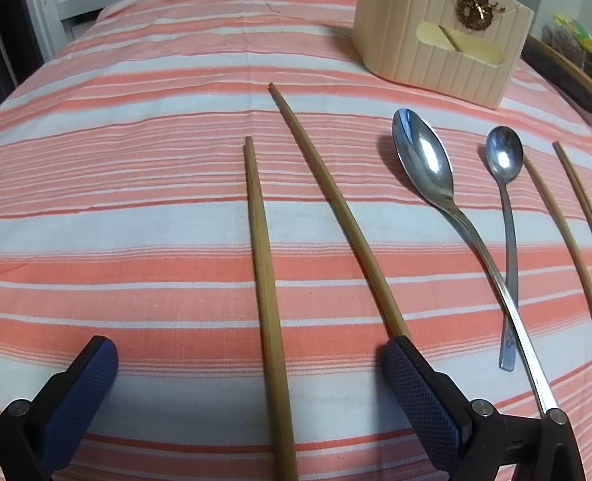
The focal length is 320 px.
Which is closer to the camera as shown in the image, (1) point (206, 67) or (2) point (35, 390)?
(2) point (35, 390)

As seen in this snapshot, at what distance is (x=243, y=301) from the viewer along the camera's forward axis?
12.0cm

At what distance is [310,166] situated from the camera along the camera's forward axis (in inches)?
6.73

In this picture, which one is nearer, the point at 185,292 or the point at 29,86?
the point at 185,292

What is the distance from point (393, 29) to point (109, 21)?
0.474 meters

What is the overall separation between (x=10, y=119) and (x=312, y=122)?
0.279 meters

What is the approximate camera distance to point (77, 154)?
0.164 metres

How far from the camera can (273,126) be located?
0.191 meters

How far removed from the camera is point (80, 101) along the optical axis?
0.200m

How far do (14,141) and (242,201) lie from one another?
0.684 ft

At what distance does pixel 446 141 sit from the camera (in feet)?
0.684

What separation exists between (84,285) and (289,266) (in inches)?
3.55

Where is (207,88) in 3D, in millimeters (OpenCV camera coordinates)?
(-64, -116, 214)

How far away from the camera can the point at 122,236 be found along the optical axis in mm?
131

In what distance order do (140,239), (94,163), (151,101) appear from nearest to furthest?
(140,239) < (94,163) < (151,101)

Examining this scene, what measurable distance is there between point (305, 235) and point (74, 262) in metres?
0.109

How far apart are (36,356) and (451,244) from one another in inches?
7.86

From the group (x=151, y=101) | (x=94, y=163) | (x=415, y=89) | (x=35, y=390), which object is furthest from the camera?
(x=415, y=89)

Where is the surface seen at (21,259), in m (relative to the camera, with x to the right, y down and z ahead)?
(-0.137, 0.009, 0.115)

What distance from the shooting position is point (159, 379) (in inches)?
3.81

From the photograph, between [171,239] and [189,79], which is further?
[189,79]

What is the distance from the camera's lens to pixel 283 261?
133mm

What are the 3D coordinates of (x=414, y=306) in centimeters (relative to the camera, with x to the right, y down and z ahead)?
(5.1, 2.7, 12.7)
